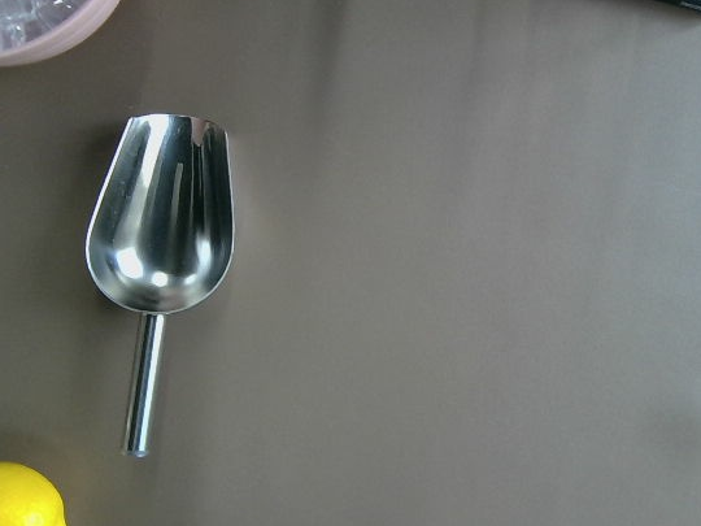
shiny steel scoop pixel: [162, 216]
